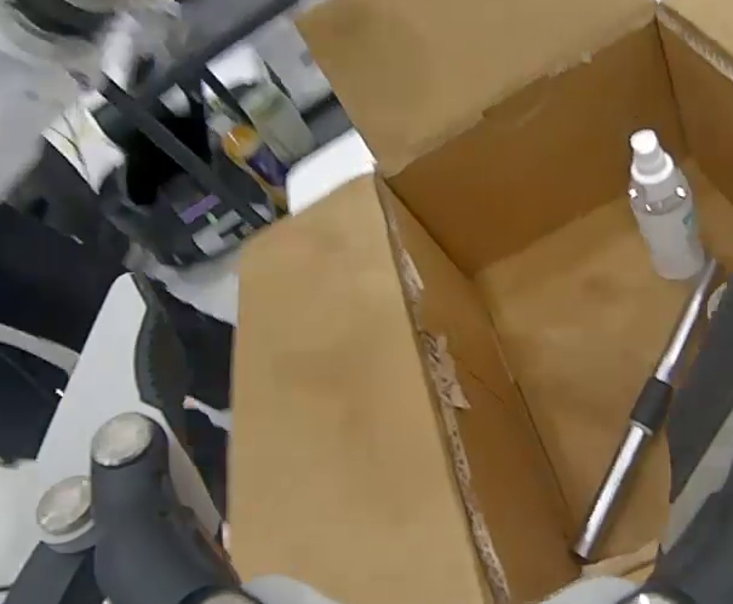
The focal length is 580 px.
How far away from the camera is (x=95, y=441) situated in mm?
91

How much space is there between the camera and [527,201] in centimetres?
47.0

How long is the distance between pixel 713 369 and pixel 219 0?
2.959 feet

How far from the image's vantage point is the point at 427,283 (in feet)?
1.279

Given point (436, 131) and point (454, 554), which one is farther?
point (436, 131)

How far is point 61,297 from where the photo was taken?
0.898m

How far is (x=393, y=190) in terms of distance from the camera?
17.56 inches

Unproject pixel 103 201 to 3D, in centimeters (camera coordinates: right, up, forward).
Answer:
(-65.5, 23.6, 154.5)

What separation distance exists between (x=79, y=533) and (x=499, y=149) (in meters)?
0.395

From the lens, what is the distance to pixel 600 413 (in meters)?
0.400

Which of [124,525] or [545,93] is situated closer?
[124,525]

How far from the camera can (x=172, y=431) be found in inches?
3.80

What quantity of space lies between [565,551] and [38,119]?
467 millimetres

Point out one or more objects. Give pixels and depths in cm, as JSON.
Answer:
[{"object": "bottle", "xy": [663, 213], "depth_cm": 35.7}, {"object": "pen", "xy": [648, 409], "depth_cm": 37.0}]

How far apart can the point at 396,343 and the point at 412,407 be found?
1.55 inches

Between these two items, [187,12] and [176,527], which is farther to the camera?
[187,12]

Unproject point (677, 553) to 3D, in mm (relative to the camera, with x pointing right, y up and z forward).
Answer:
(35, -30, 65)

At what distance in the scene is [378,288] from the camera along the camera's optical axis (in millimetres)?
356
